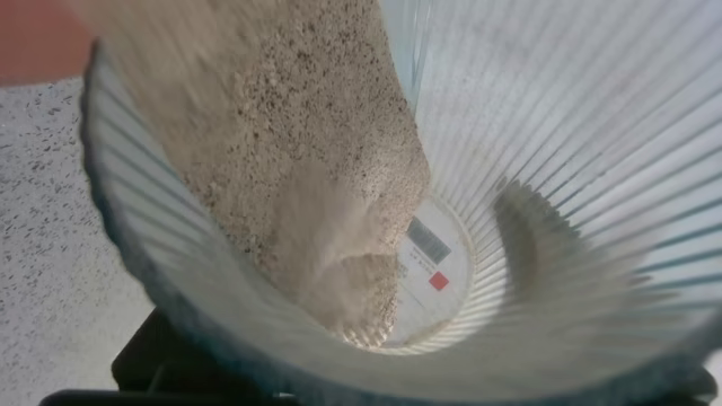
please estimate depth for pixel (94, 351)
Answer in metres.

Somewhere near 0.399 m.

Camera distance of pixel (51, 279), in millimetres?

Somewhere near 243 mm.

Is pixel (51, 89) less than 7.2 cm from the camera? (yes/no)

no

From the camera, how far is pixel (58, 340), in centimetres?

Estimated at 30.6 cm.

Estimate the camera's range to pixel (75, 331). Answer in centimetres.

Approximately 32.4 cm.

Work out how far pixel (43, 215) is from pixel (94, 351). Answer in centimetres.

~27.8 cm

